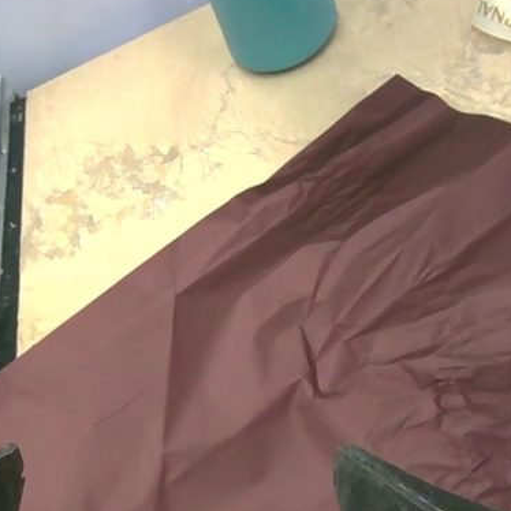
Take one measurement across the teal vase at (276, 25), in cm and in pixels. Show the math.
Physical span ~ 9.7 cm
Endpoints: (220, 25), (334, 25)
Apparent span = 334 - 220 = 114 px
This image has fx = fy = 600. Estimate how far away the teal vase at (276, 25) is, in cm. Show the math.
Distance = focal length * physical span / apparent span = 600 * 9.7 / 114 = 51.1 cm
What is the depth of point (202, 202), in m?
0.499
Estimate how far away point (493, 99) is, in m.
0.426
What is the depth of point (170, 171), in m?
0.529
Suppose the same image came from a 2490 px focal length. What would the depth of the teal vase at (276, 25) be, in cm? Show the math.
Distance = focal length * physical span / apparent span = 2490 * 9.7 / 114 = 211.9 cm
